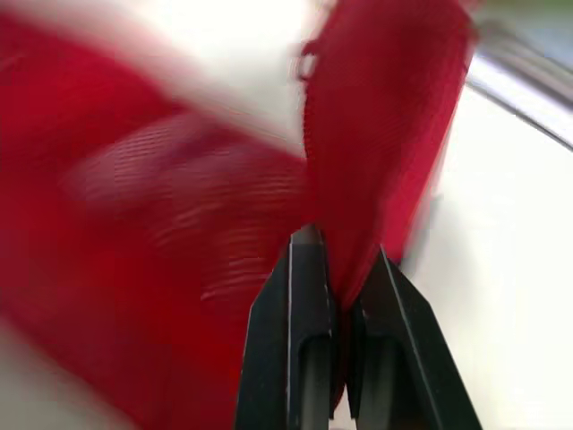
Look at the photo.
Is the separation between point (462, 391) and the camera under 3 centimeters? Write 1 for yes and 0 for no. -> 0
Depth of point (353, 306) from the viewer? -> About 6.3 centimeters.
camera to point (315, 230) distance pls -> About 7.7 centimeters.
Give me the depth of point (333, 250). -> About 7.0 centimeters.
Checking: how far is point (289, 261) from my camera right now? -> About 6.9 centimeters.
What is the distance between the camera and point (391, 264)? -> About 6.8 centimeters.
